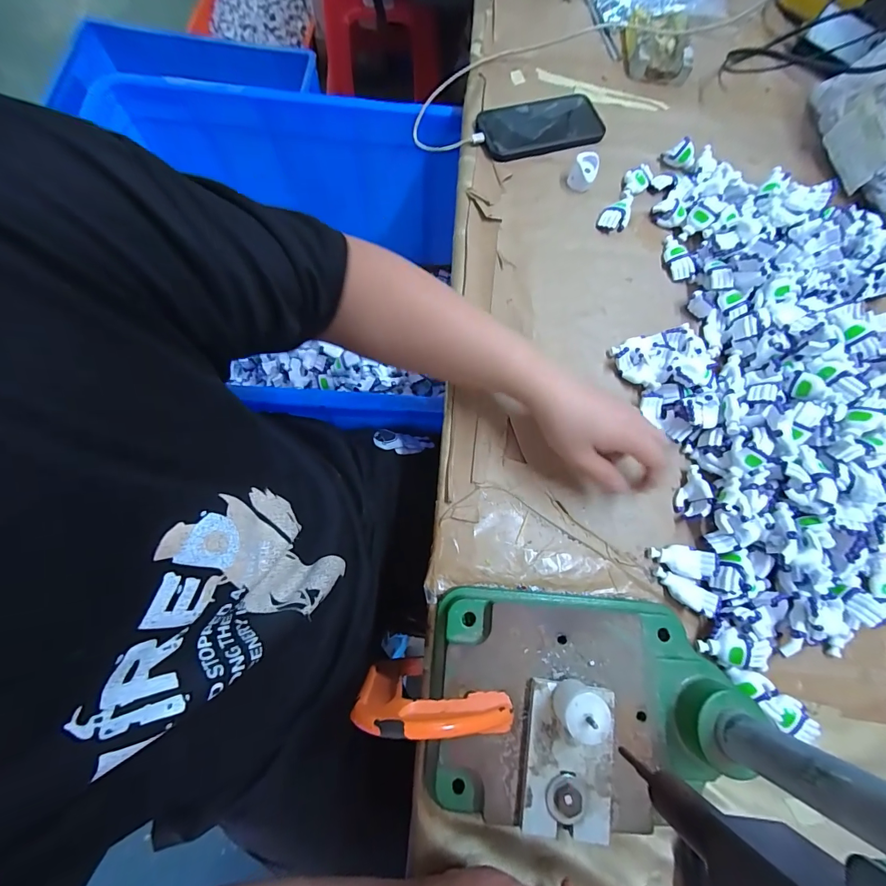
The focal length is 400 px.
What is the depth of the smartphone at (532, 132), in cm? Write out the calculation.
Opposite edges: (482, 143), (602, 121)
Actual size parallel to the image plane ≈ 15.8 cm
Size in the image = √((602 - 482)² + (143 - 121)²) = 122 px
Distance from the camera = focal length · actual size / size in the image = 400 · 15.8 / 122 = 51.8 cm
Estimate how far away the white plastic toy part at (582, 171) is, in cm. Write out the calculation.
Opposite edges: (594, 151), (574, 191)
Actual size parallel to the image plane ≈ 5.5 cm
Size in the image = √((594 - 574)² + (191 - 151)²) = 45 px
Distance from the camera = focal length · actual size / size in the image = 400 · 5.5 / 45 = 48.9 cm
